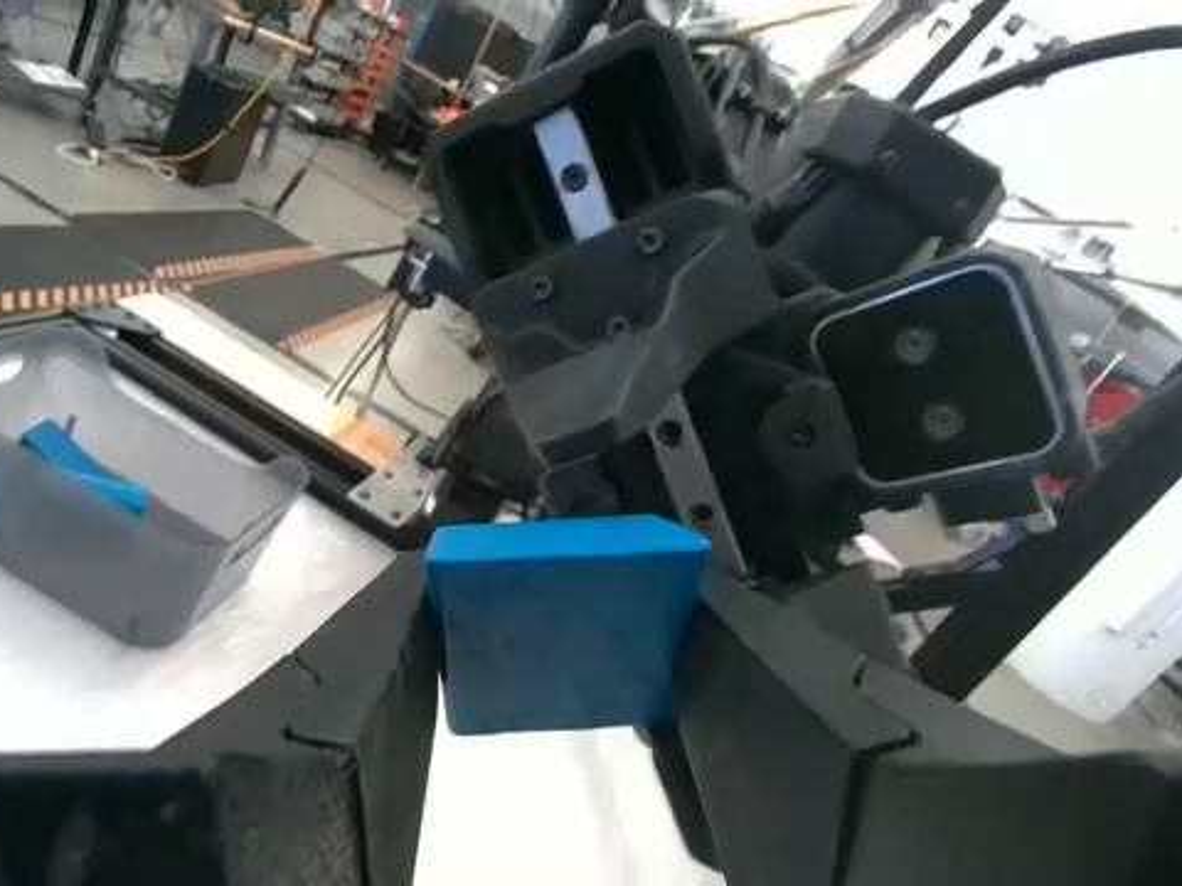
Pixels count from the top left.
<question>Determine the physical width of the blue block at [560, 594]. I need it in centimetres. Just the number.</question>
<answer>2.9</answer>
